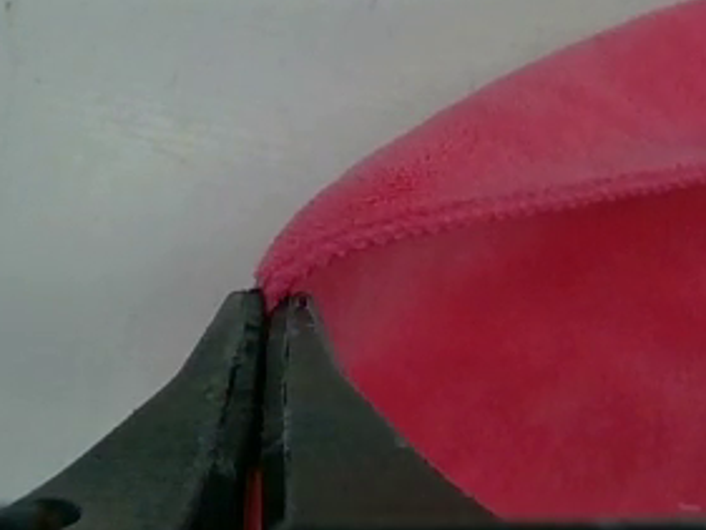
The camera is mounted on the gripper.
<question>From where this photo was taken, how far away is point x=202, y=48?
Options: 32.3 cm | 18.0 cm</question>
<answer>32.3 cm</answer>
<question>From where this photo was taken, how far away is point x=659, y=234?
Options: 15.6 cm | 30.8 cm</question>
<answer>30.8 cm</answer>
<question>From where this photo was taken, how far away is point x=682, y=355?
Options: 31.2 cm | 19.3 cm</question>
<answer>31.2 cm</answer>
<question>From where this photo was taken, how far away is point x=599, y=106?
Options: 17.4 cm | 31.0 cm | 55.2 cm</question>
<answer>31.0 cm</answer>
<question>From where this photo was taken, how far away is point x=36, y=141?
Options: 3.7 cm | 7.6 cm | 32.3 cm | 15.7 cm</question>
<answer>32.3 cm</answer>
